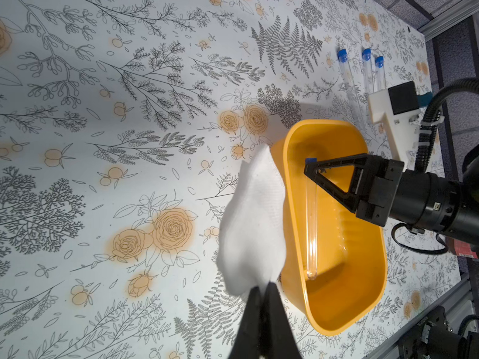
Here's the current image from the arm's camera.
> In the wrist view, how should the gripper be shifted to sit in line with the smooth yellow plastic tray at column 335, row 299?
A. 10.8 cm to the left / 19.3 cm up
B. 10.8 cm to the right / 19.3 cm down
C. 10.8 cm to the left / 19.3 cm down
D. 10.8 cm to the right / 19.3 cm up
B.
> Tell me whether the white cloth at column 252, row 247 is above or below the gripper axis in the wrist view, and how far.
1.8 cm up
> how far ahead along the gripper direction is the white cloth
0.8 cm
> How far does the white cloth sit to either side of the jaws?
0.4 cm to the left
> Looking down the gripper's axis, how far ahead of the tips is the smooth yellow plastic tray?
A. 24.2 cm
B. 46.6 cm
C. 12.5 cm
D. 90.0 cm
C.
